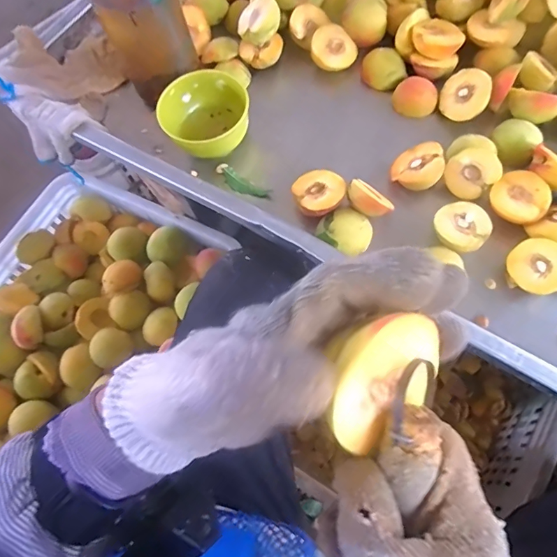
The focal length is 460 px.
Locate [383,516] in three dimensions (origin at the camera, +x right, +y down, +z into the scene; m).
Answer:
(0.043, 0.097, 0.186)

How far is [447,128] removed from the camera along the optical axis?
1.917 ft

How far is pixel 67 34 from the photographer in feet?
2.151

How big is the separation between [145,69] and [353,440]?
583 mm

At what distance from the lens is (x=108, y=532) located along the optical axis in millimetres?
260

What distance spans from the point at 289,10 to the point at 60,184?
45.0cm

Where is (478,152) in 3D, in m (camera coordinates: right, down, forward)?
(0.228, -0.144, 0.506)

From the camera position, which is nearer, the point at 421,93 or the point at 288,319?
the point at 288,319

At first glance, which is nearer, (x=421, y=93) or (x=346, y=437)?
(x=346, y=437)

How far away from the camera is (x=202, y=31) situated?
640 millimetres

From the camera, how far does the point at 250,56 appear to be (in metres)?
0.629

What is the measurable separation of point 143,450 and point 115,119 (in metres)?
0.546

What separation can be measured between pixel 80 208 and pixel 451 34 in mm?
616

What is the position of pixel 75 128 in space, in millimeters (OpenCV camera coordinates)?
(-250, -185, 571)

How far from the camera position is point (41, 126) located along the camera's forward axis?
584 mm

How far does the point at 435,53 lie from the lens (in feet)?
1.889

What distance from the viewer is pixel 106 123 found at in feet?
2.112

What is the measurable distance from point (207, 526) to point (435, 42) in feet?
1.936

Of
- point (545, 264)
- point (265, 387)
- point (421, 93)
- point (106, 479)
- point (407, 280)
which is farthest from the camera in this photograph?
point (421, 93)

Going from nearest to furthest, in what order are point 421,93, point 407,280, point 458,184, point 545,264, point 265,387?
point 265,387 → point 407,280 → point 545,264 → point 458,184 → point 421,93

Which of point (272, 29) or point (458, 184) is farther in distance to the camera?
point (272, 29)

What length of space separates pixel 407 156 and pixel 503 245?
0.506ft

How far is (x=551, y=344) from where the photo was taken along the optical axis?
1.533ft
